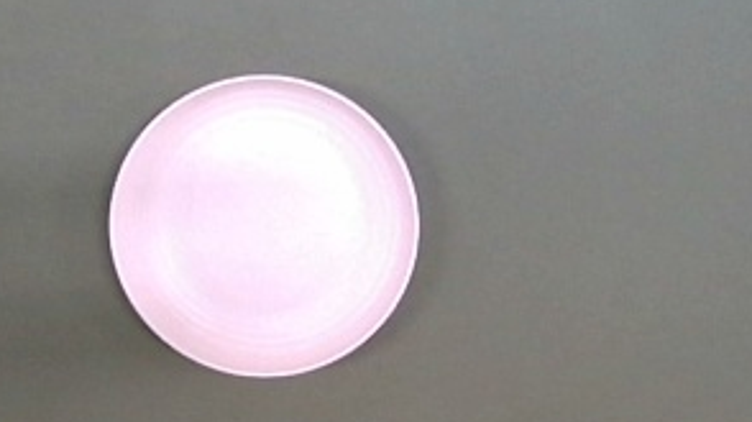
* **width (the pale pink plate at <262, 198>):** 0.197 m.
* **depth of the pale pink plate at <262, 198>:** 0.648 m.
